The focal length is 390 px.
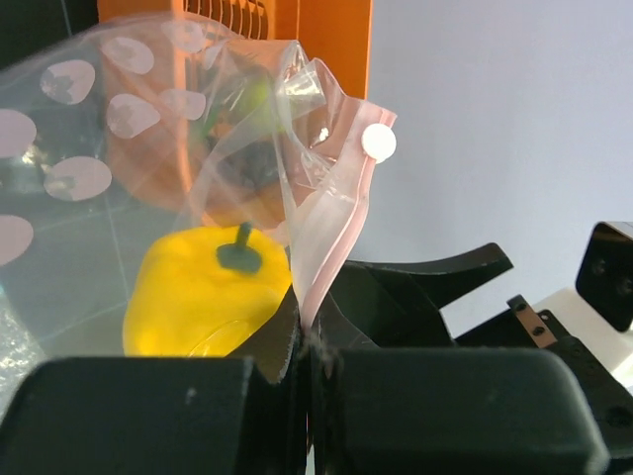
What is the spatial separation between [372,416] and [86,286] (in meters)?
0.45

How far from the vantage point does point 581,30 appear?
0.54 metres

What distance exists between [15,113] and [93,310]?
20.4 cm

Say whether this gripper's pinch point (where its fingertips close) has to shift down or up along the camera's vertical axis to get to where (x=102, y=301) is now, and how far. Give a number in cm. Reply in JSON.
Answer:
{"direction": "down", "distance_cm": 4.9}

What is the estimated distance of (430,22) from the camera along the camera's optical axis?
2.128 ft

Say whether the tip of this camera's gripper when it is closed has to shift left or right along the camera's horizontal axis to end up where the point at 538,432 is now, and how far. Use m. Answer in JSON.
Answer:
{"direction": "right", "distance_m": 0.021}

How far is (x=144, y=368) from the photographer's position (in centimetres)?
3.3

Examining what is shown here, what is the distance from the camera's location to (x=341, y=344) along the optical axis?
85mm

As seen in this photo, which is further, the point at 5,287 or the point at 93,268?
the point at 93,268

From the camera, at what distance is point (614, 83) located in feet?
1.76

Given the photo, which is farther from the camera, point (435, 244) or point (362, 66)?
point (435, 244)

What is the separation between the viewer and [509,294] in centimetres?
71.0

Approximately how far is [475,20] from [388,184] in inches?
12.40

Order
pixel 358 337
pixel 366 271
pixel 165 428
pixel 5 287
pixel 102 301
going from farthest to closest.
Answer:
1. pixel 102 301
2. pixel 5 287
3. pixel 366 271
4. pixel 358 337
5. pixel 165 428

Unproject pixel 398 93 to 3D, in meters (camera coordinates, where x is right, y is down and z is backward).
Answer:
(0.150, -0.271, -0.718)

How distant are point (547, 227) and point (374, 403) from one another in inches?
28.39

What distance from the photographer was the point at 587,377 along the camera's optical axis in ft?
0.48

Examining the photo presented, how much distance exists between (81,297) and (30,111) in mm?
185

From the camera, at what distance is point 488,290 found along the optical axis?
724 millimetres

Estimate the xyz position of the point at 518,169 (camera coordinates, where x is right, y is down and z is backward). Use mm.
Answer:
(335, -116, -642)

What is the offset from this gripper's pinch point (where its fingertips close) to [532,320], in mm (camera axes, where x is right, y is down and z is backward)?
(113, 23, -47)

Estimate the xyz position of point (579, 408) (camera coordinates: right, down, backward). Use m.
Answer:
(0.022, 0.014, -0.032)

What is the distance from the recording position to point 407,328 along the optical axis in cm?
23.2

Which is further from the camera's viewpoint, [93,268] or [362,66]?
[362,66]

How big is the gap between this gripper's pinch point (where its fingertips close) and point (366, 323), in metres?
0.09

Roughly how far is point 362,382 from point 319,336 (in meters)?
0.06

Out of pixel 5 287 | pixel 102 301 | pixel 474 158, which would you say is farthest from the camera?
pixel 474 158
